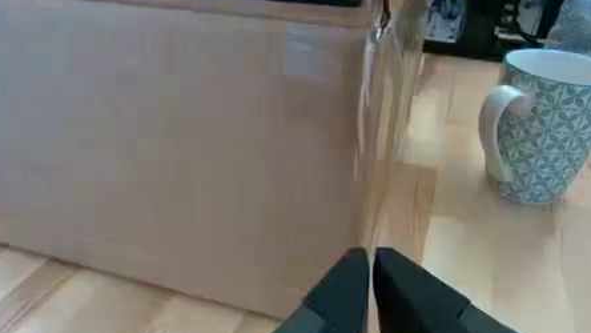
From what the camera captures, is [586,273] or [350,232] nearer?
[350,232]

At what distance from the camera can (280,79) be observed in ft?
0.53

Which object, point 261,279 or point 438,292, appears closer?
point 438,292

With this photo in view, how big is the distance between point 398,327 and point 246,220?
0.13 metres

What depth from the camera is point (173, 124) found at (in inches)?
7.46

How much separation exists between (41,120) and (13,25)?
0.04 m

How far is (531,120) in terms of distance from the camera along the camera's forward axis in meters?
0.28

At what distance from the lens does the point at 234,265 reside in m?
0.22

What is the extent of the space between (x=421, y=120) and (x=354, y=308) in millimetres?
368

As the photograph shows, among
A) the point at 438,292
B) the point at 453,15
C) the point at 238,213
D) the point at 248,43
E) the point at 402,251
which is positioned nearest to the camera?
the point at 438,292

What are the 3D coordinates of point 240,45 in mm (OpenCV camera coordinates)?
(-20, -44, 162)

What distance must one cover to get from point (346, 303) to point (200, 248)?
162 mm

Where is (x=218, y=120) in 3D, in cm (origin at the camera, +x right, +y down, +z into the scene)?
(-3.1, -1.8, 18.0)

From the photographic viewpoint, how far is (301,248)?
0.20m

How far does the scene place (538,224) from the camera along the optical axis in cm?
28.0

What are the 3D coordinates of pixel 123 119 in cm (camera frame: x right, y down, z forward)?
(-7.5, -2.0, 19.8)

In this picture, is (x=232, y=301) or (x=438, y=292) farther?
(x=232, y=301)

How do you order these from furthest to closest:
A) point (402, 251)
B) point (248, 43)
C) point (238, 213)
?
point (402, 251)
point (238, 213)
point (248, 43)

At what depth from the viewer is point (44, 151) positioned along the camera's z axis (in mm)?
225

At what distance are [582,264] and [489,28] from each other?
462 mm

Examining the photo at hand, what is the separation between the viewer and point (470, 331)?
61mm

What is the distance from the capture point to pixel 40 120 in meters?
0.21

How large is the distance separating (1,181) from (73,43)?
0.11m
